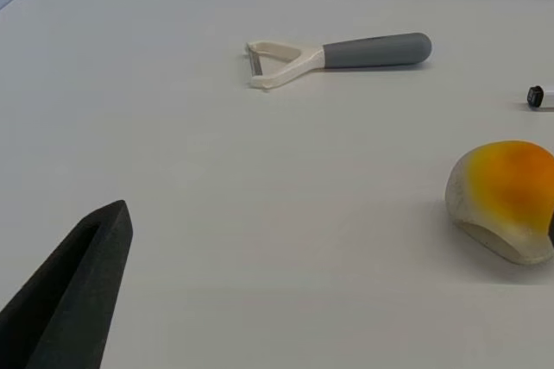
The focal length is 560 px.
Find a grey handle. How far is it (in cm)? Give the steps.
Position in the image: (395, 48)
Opposite edges: (324, 57), (431, 46)
Size in the image = √((431 - 324)² + (57 - 46)²) = 108 px
Real size ≈ 8.1 cm
Depth = focal length × real size / size in the image = 560 × 8.1 / 108 = 42.0 cm
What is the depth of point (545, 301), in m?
0.246
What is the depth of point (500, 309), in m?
0.242
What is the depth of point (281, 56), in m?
0.430
